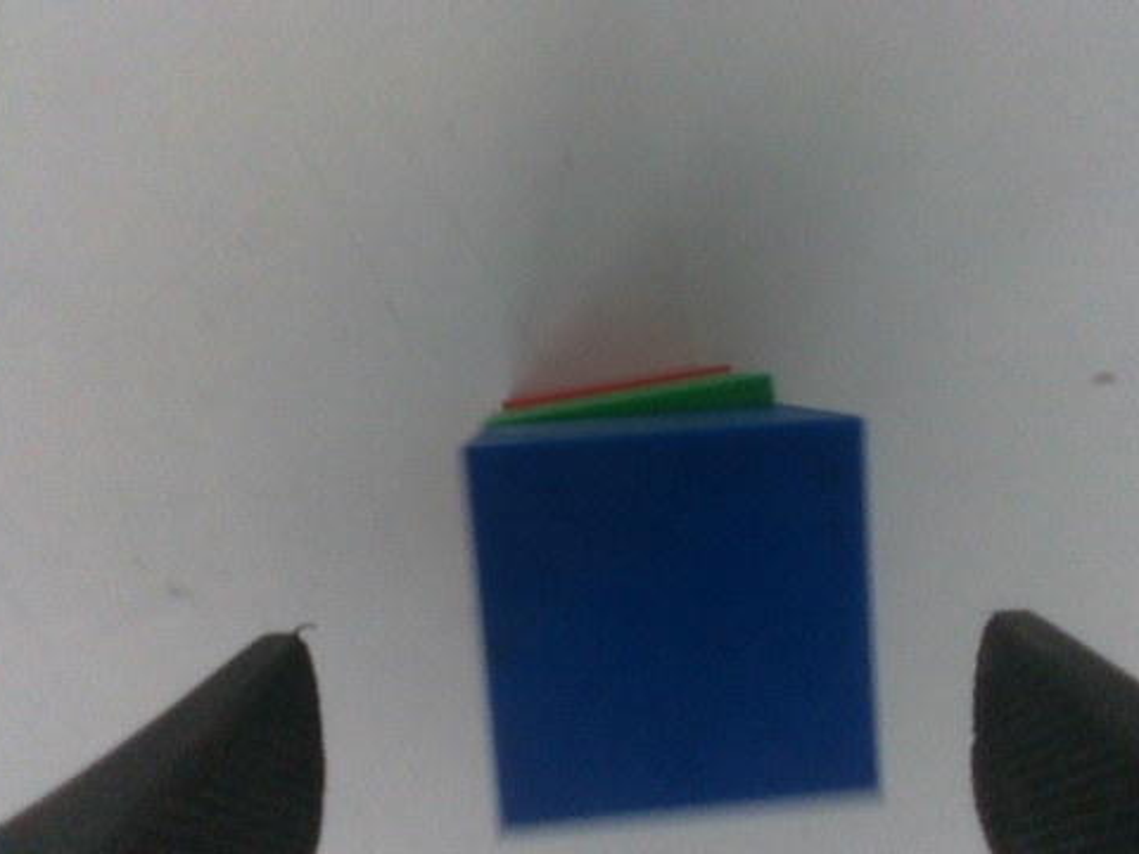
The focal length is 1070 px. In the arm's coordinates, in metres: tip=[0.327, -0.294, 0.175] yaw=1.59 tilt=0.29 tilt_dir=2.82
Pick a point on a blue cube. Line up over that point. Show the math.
Blue cube: at (672, 523)
Spot straight below the gripper: (617, 626)
Gap right in the image ≈ 0.008 m
Gap up in the image ≈ 0.014 m
Image right, in the arm's axes = (cos(yaw), sin(yaw)) = (cos(1.59), sin(1.59)) = (-0.019, 1.000)
Image up, in the arm's axes = (-sin(yaw), cos(yaw)) = (-1.000, -0.019)
Move = gap right × image right + gap up × image up = 0.008 × (-0.019, 1.000) + 0.014 × (-1.000, -0.019) = (-0.014, 0.008) m
Goal = tip + move = (0.327, -0.294) + (-0.014, 0.008) = (0.313, -0.286) m
Length of the move = √((-0.014)² + 0.008²) = 0.016 m
Lined up to begin with (within 0.02 m)? 0.016 < 0.02, so yes
